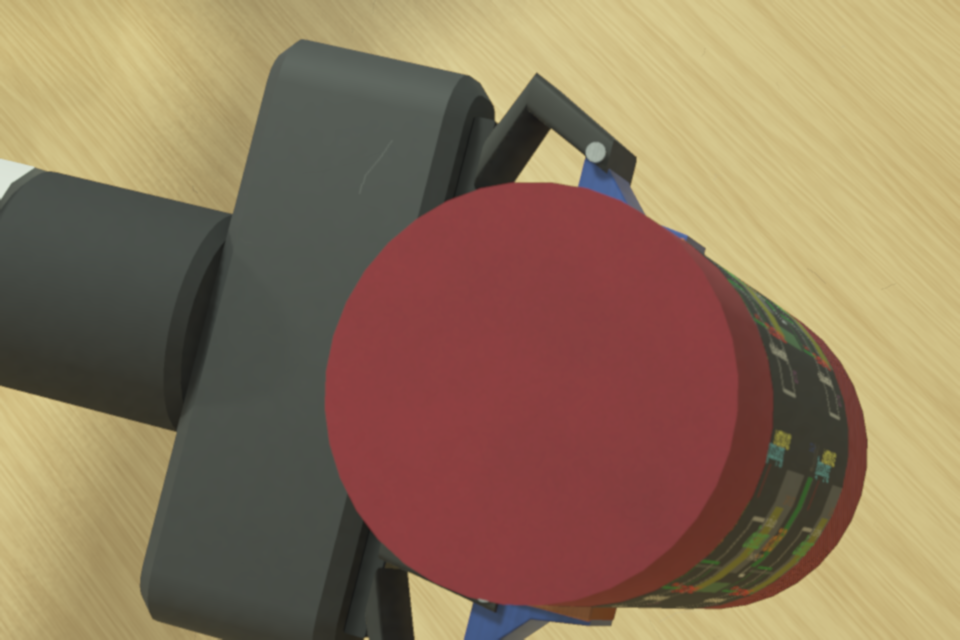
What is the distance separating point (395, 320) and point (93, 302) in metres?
0.17

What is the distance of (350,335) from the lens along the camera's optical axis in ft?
1.73

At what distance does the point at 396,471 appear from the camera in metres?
0.52

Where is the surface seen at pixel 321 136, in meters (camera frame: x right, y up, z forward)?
(-0.037, 0.043, 0.675)

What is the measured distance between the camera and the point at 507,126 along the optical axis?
667 millimetres

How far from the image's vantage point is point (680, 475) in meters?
0.51

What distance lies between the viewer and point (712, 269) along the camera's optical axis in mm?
538

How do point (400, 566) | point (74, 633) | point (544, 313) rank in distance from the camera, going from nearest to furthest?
point (544, 313) < point (400, 566) < point (74, 633)

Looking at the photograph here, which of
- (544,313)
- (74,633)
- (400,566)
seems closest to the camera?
(544,313)

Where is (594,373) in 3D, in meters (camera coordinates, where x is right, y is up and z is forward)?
(0.020, -0.009, 0.516)

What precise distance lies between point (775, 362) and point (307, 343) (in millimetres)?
149

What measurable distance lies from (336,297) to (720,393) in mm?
178

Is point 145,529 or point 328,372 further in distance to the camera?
point 145,529

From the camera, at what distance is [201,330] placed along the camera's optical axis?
0.68m

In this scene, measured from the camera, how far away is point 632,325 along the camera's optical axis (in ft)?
1.69

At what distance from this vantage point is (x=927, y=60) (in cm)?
111.1

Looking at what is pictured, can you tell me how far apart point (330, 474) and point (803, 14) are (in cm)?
51.2

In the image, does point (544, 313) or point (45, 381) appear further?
point (45, 381)

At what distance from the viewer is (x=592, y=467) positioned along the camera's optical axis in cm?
51.5

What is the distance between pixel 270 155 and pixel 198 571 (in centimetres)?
9.8

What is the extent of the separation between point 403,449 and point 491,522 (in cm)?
2.1

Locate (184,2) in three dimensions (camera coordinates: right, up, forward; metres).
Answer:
(-0.115, 0.124, 1.133)

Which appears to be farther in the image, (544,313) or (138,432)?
(138,432)
